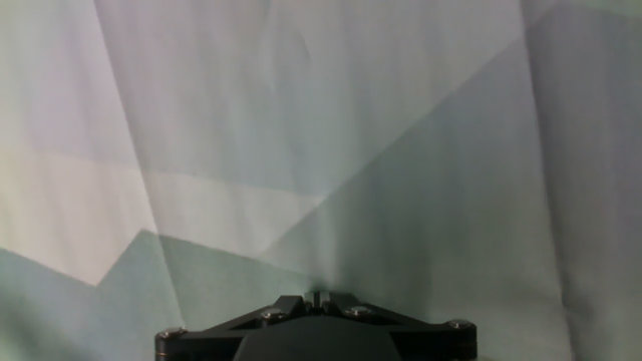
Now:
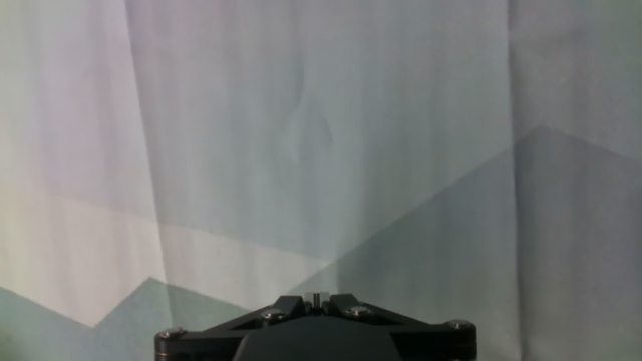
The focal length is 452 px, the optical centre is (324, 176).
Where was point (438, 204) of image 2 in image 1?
[440, 117]
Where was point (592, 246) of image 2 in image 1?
[640, 148]
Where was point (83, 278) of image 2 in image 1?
[79, 235]
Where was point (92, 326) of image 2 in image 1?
[95, 284]
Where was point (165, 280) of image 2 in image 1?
[156, 231]
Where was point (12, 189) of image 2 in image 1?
[3, 150]
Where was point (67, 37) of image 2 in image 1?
out of view
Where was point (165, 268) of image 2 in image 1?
[154, 218]
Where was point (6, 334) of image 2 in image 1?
[18, 297]
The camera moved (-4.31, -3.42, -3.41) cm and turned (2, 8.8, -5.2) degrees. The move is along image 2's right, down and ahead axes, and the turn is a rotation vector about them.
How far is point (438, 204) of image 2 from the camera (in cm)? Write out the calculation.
In image 1: (440, 117)
Lens distortion: small
With the camera's turn undone = (440, 117) rotated by (-2, -8.8, 5.2) degrees = (372, 142)
Parallax in x = 372 - 438 = -66 px
Pixels from centre = 372 - 324 = 48 px
Depth = (focal length * move right - pixels from centre * move ahead) / parallax = (452 * (-4.31) - 48 * (-3.41)) / (-66) = (-1948.12 - (-163.68)) / (-66) = -1784.44 / (-66) = 27.0 cm
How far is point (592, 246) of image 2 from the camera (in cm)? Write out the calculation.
In image 1: (640, 148)
Lens distortion: small
With the camera's turn undone = (640, 148) rotated by (-2, -8.8, 5.2) degrees = (546, 189)
Parallax in y = 189 - 246 = -57 px
Pixels from centre = 189 - 176 = 13 px
Depth = (focal length * move down - pixels from centre * move ahead) / parallax = (452 * (-3.42) - 13 * (-3.41)) / (-57) = (-1545.84 - (-44.33)) / (-57) = -1501.51 / (-57) = 26.3 cm
